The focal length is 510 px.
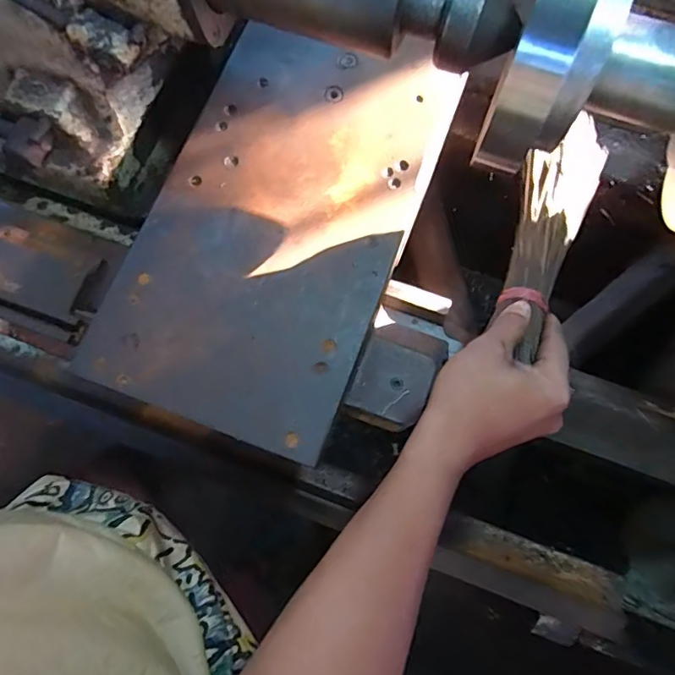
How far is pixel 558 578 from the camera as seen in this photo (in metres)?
0.58

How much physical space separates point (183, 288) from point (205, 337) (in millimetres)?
51

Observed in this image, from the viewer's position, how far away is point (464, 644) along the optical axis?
1.13m

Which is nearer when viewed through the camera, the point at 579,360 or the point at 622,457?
the point at 622,457

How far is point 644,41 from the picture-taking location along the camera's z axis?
0.30 meters

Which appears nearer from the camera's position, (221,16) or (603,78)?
(603,78)

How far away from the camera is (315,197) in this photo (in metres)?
0.45

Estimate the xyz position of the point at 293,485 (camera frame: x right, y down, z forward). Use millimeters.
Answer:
(-50, 169, 583)

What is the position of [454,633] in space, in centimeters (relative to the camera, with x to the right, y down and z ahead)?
(26.4, 66.6, 114.6)

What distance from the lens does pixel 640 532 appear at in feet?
2.42

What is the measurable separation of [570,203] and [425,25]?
21.2 centimetres

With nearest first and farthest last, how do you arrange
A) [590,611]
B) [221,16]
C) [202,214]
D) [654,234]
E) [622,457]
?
[221,16] → [202,214] → [622,457] → [590,611] → [654,234]

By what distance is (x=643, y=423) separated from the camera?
0.50 meters

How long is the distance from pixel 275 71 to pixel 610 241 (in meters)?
0.47

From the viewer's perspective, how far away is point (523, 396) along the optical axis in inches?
12.85

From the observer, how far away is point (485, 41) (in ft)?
1.06

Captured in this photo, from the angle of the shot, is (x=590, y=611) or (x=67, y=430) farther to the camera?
(x=67, y=430)

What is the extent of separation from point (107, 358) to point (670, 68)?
0.44 meters

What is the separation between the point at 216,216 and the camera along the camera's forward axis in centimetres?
44.8

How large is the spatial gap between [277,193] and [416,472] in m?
0.27

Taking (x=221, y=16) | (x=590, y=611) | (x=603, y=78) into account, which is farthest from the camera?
(x=590, y=611)

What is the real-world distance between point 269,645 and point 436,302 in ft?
1.13

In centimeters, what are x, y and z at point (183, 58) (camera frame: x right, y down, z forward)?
(-15.3, -27.6, 50.5)
